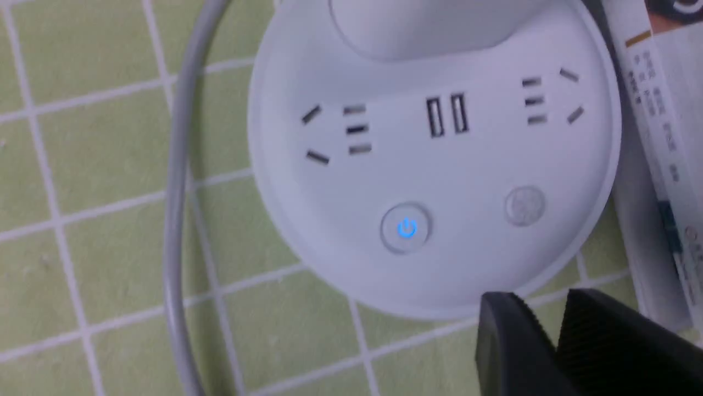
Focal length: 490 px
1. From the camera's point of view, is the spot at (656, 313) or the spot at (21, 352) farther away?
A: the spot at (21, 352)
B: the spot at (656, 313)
B
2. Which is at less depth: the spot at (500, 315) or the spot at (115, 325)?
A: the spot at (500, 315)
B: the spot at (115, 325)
A
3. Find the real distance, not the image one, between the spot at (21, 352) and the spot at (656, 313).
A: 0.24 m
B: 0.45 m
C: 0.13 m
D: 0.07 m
A
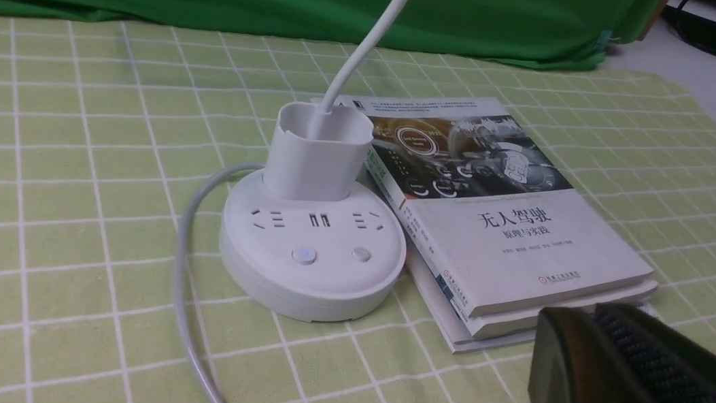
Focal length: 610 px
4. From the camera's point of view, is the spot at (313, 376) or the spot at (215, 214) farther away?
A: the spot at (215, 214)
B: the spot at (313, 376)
A
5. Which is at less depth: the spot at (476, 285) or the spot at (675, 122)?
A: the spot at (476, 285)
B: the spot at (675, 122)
A
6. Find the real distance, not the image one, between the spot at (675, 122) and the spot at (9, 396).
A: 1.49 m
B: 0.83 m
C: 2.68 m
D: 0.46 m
B
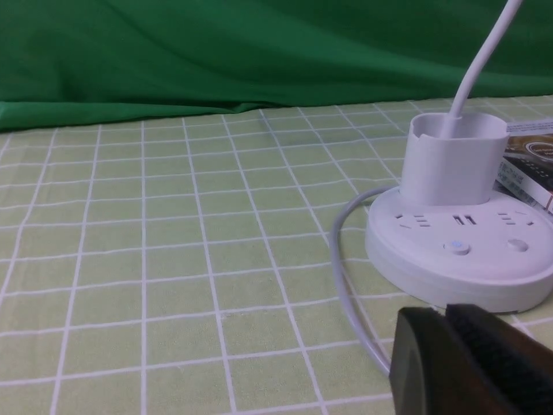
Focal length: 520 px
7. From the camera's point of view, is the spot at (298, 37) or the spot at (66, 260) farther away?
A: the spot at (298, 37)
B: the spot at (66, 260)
A
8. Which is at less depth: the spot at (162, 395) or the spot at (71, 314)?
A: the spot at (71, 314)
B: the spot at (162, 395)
B
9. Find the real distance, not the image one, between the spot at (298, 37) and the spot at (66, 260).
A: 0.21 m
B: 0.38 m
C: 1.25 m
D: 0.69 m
B
